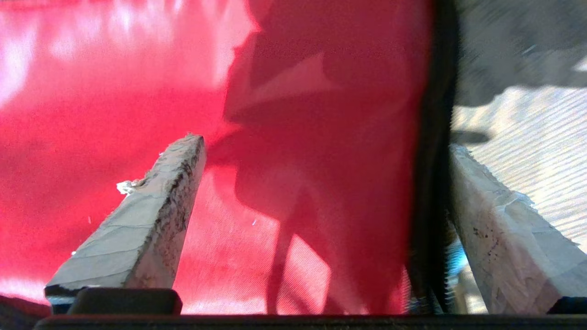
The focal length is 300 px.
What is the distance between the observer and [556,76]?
16.4 cm

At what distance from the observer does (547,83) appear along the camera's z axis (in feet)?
0.548

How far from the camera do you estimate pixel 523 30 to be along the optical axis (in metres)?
0.153

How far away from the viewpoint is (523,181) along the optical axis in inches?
7.85

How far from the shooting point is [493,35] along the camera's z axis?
0.157 metres

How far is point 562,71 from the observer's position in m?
0.161

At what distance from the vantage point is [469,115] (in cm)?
18.4

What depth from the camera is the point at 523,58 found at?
0.529 feet
